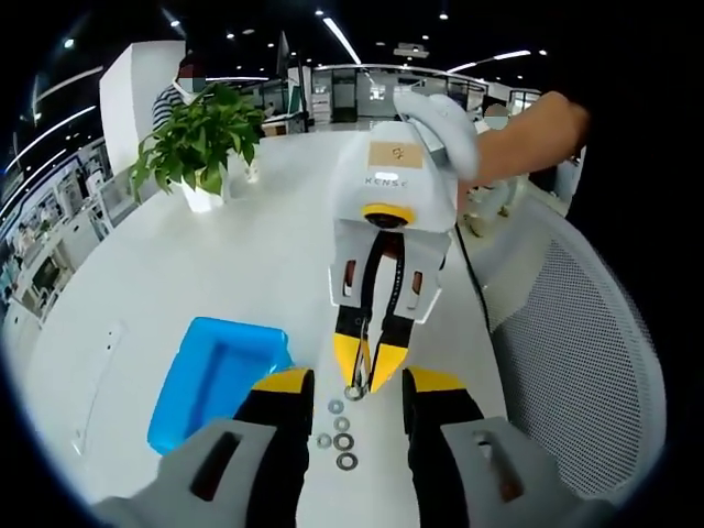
1. is the surface at <188, 297> closer than 10 centimetres to the camera
(yes/no)
No.
2. The washers at <342, 441> and the container at <215, 375>: which of them is farther from the lens?
container
3. If I'm looking through this camera, how far away is the surface at <463, 92> in centimetres? Digits only.
422.5
4. I'm trying to tell which is farther from the camera, the surface at <362, 182> or the surface at <551, 217>.
surface at <551, 217>
5. Which object, the surface at <244, 371> or the surface at <409, 263>, has more distance to the camera?
surface at <244, 371>
6. i need the depth for the surface at <351, 216>
I need it in centimetres. Digits only.
13.5
